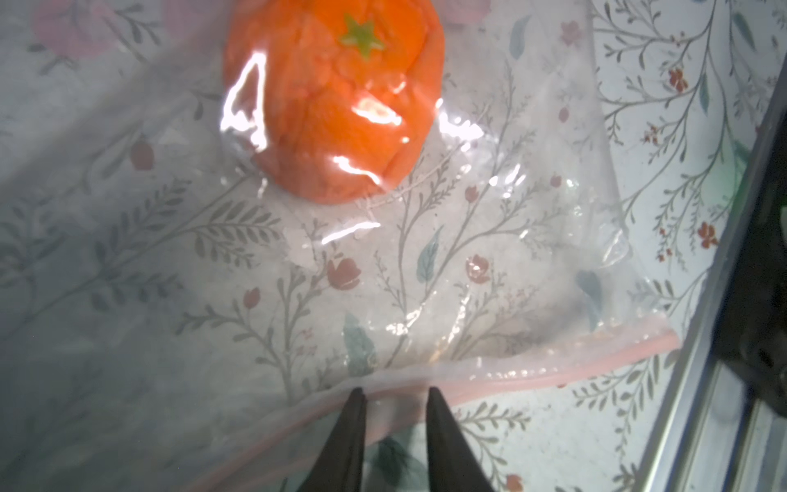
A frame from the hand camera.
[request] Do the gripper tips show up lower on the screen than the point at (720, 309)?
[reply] Yes
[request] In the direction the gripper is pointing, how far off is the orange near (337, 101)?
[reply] About 2.3 cm
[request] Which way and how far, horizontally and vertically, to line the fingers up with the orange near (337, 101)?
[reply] 1.6 cm left, 8.7 cm up
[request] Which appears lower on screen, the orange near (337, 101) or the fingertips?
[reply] The fingertips
